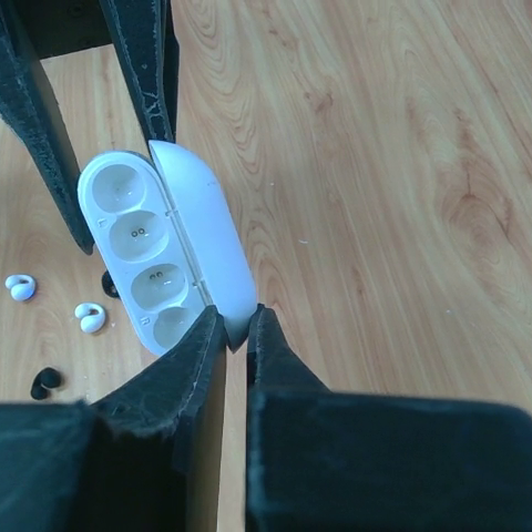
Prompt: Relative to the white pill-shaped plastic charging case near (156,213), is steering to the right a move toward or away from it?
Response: away from

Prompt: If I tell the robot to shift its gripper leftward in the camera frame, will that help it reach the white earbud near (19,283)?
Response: yes

